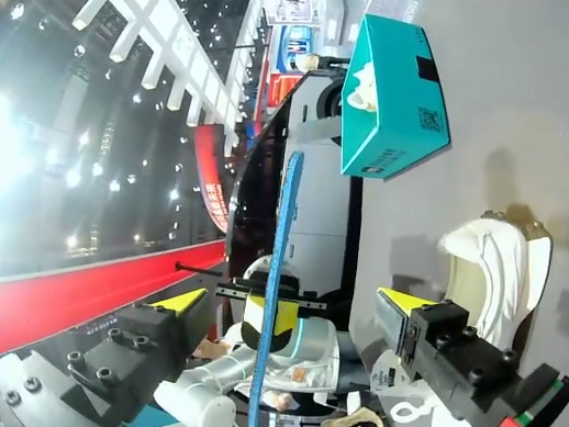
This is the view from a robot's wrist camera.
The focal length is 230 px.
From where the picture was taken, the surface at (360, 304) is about 800 mm away.
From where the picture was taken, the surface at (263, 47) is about 6654 mm away.
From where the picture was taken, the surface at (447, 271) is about 308 mm away.
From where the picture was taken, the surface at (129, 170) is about 4862 mm away.
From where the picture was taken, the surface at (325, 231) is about 2643 mm away.
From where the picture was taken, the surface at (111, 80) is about 3790 mm away.
